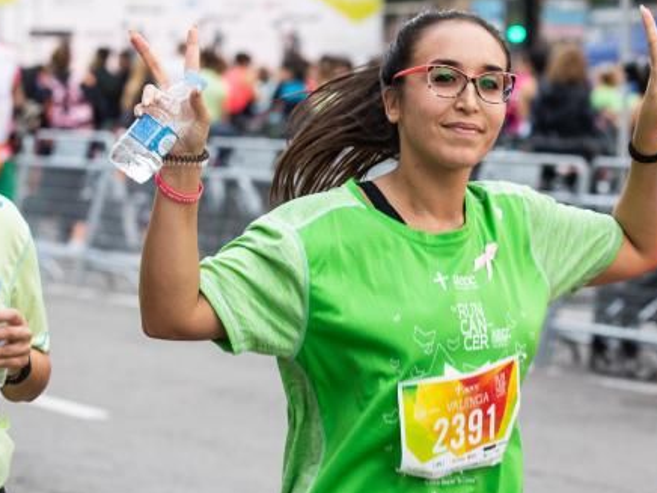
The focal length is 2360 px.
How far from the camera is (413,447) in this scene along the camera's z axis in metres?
3.68

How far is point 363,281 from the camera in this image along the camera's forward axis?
12.2ft

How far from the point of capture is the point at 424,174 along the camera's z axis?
152 inches

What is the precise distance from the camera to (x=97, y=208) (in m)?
18.1

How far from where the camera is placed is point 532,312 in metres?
3.87

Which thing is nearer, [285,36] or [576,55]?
[576,55]

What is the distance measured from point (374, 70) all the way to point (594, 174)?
11.3 metres

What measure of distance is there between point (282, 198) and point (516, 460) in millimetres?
693

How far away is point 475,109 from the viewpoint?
381 cm

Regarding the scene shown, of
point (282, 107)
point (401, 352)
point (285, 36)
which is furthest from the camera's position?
point (285, 36)

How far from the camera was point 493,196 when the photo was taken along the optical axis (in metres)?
3.95

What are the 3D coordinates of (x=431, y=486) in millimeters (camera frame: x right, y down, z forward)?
(163, 379, 3733)

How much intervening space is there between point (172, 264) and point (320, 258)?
0.31 meters

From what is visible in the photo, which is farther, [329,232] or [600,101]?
[600,101]

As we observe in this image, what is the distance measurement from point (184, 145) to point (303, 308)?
14.2 inches

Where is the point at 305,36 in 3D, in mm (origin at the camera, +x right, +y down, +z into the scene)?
(-310, -2796, 31677)

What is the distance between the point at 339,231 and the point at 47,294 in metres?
13.2

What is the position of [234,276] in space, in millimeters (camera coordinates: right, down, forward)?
(-147, 47, 3693)

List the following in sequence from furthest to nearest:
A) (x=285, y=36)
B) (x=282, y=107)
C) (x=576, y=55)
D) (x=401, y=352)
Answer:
1. (x=285, y=36)
2. (x=282, y=107)
3. (x=576, y=55)
4. (x=401, y=352)

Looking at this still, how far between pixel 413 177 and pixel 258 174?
12.5m

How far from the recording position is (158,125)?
3.51 m

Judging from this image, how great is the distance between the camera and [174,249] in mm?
3525

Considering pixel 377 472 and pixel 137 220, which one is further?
pixel 137 220
